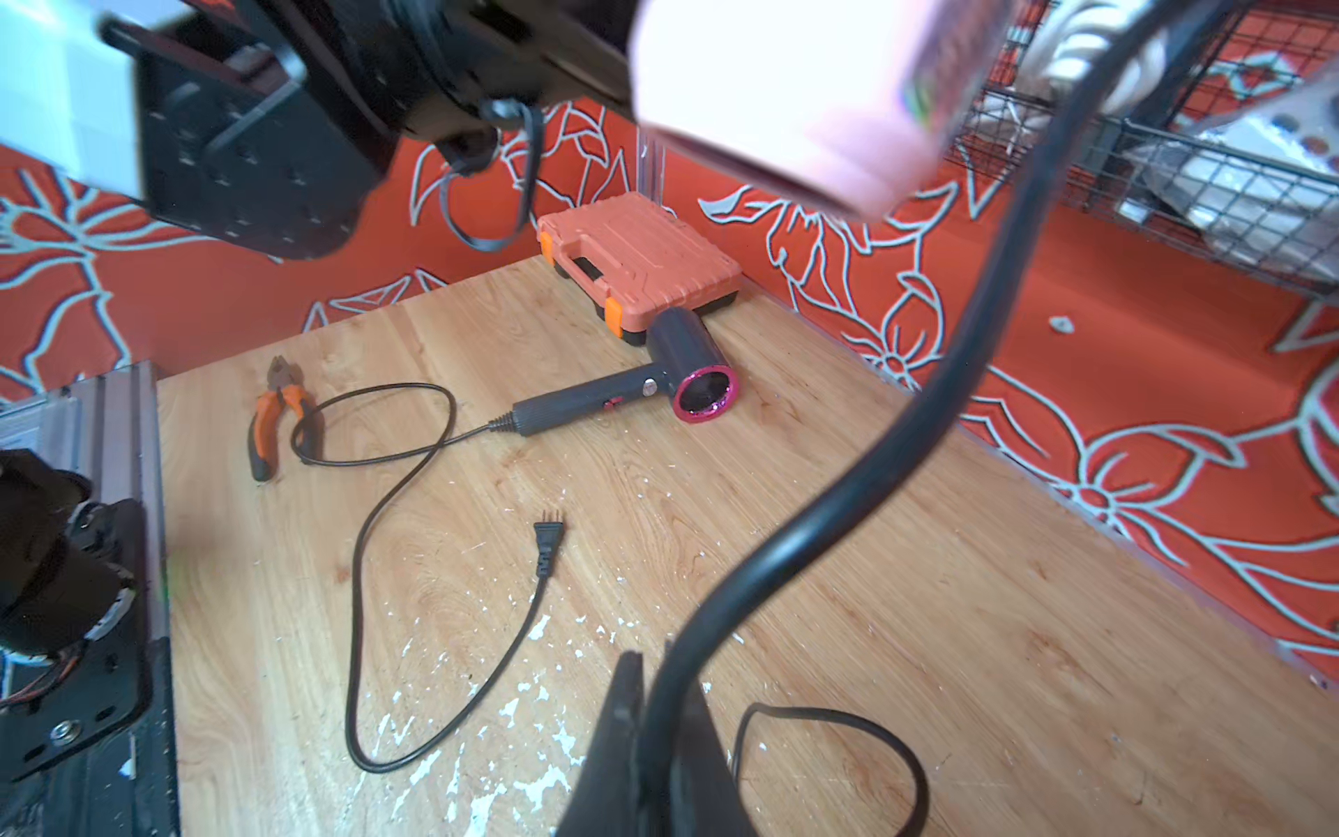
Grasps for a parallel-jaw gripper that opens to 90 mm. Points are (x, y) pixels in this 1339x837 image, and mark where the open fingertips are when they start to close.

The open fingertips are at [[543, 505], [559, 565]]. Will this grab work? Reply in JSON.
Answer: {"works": false, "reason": "slips"}

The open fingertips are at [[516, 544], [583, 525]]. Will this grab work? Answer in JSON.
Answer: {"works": true}

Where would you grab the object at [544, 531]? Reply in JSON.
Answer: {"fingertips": [[515, 556], [585, 545]]}

